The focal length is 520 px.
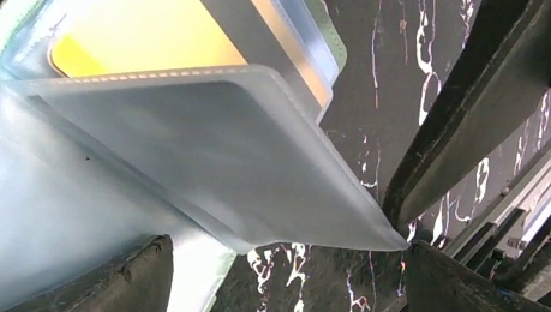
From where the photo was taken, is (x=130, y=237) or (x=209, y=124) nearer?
(x=209, y=124)

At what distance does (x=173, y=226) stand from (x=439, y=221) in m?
0.237

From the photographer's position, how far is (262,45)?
157mm

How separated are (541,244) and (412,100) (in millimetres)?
172

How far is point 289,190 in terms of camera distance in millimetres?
107

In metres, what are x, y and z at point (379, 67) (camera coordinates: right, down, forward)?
(0.046, -0.039, 0.230)

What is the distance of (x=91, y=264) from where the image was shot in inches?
4.96

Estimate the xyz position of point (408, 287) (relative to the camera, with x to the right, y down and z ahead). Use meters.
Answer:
(0.039, 0.038, 0.148)

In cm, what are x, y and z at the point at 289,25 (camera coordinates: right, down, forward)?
(0.5, -4.1, 16.6)

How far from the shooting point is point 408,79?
9.98 inches

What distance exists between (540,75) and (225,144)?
0.087 metres

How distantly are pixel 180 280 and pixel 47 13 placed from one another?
8.4cm

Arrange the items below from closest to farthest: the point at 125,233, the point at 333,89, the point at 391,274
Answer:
the point at 125,233 < the point at 333,89 < the point at 391,274

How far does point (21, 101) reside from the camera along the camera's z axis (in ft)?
0.345

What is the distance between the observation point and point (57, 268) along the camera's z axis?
0.118 metres

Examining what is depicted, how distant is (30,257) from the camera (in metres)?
0.112

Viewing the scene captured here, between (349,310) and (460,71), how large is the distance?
17.8 centimetres

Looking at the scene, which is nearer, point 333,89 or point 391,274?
point 333,89

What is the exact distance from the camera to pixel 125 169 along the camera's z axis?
0.126m

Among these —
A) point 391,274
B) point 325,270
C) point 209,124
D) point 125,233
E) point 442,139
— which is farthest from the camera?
point 391,274

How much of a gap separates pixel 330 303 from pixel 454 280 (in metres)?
0.144

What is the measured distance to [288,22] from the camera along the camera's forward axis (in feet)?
0.542

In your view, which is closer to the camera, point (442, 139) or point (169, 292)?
point (442, 139)
